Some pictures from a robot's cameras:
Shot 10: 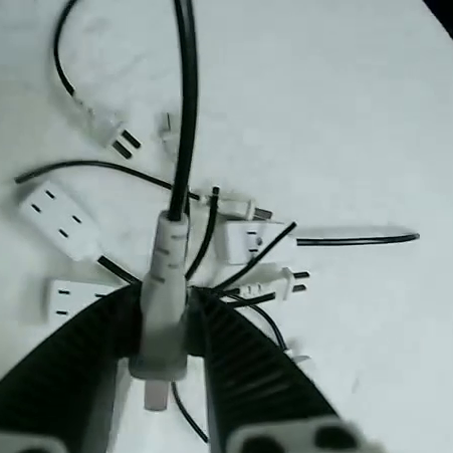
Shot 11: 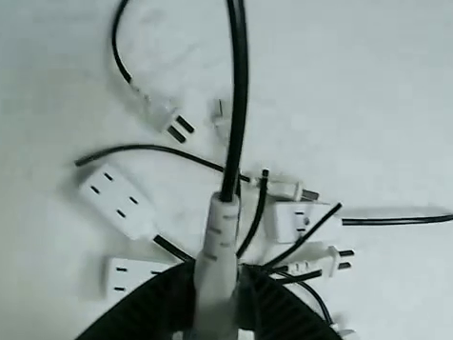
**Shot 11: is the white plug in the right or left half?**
left

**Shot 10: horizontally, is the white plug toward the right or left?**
left

